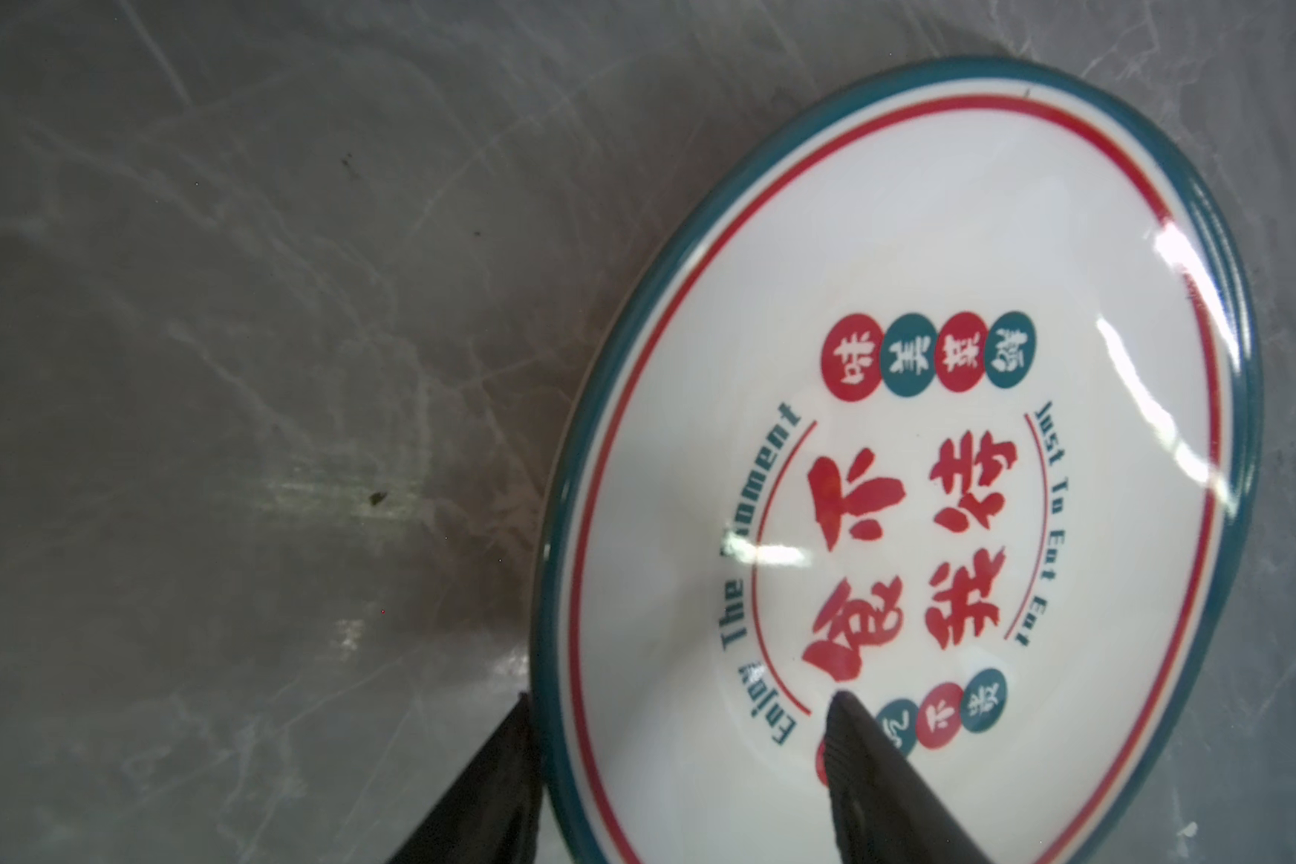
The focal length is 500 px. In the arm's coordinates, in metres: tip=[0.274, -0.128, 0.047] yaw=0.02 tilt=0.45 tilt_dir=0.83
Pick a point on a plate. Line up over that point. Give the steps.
Plate: at (907, 462)
Going straight down, the gripper lands at: (675, 684)
Gap right in the picture ≈ 0.064 m
Gap up in the picture ≈ 0.039 m
Picture right, in the arm's axes = (cos(yaw), sin(yaw)) = (cos(0.02), sin(0.02)) = (1.000, 0.020)
Picture up, in the arm's axes = (-sin(yaw), cos(yaw)) = (-0.020, 1.000)
Move = gap right · picture right + gap up · picture up = 0.064 · (1.000, 0.020) + 0.039 · (-0.020, 1.000) = (0.063, 0.040) m
New position = tip + move = (0.274, -0.128) + (0.063, 0.040) = (0.337, -0.088) m
Distance to move = √(0.063² + 0.040²) = 0.075 m
Already lined up (within 0.02 m)? 0.075 ≥ 0.02, so no
